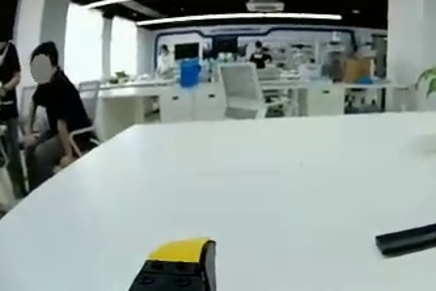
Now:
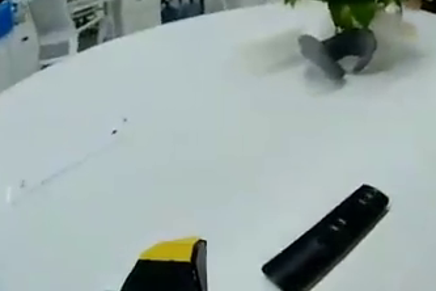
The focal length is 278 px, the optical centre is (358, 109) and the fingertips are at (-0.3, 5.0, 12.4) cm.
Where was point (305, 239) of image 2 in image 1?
[412, 230]
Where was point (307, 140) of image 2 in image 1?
out of view
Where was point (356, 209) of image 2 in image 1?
out of view
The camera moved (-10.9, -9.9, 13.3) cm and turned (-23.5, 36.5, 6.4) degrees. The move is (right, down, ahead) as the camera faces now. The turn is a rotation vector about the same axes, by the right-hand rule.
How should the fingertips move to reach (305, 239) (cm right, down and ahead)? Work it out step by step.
In image 1: (412, 230)
Lens distortion: significant, but it mostly cancels in the depth
Without the rotation = (412, 230) rotated by (23.5, -36.5, -6.4) degrees = (233, 114)
Parallax in y = 114 − 239 = -125 px
Pixels from centre = 114 − 109 = 5 px
Depth = (focal length × move down − pixels from centre × move ahead) / parallax = (278 × (-9.9) − 5 × 13.3) / (-125) = (-2752.2 − 66.5) / (-125) = -2818.7 / (-125) = 22.5 cm
Right of the camera ≈ -4.7 cm
Down from the camera ≈ 11.5 cm
From the fingertips = (right, down, depth) − fingertips = (-4.7, 11.5, 22.5) − (-0.3, 5.0, 12.4) = (-4.4, 6.5, 10.1) cm
Between the fingers? no
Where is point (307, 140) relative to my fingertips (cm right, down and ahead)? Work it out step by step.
In image 1: out of view, so can't triangulate
Estimated depth ≈ 37.0 cm
Right of the camera ≈ -7.0 cm
Down from the camera ≈ 4.3 cm
From the fingertips = (right, down, depth) − fingertips = (-7.0, 4.3, 37.0) − (-0.3, 5.0, 12.4) = (-6.7, -0.7, 24.6) cm
Between the fingers? no
